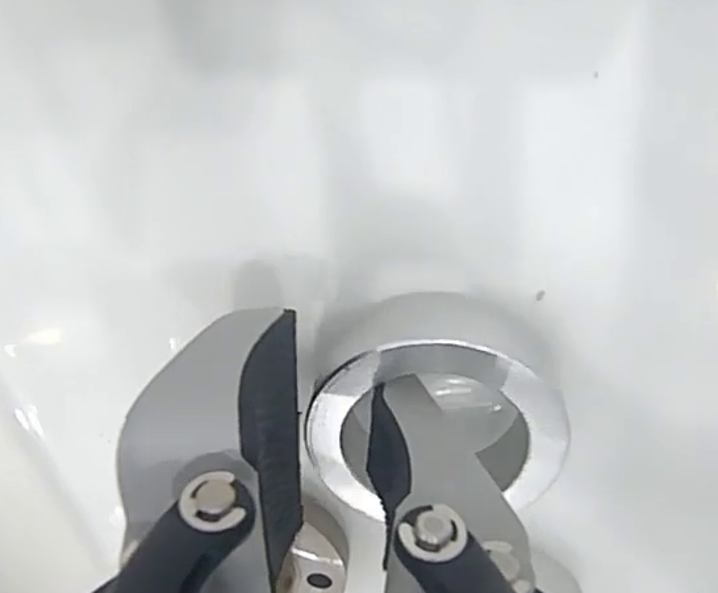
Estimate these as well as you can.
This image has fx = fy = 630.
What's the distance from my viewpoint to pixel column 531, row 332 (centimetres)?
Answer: The depth is 12.2 centimetres.
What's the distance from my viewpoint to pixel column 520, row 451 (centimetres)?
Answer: The depth is 12.8 centimetres.
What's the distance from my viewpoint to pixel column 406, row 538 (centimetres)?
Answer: The depth is 8.3 centimetres.
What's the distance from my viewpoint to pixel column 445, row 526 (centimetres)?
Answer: The depth is 8.5 centimetres.
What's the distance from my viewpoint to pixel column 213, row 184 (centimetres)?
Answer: The depth is 11.4 centimetres.
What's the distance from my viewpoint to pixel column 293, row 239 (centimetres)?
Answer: The depth is 11.8 centimetres.
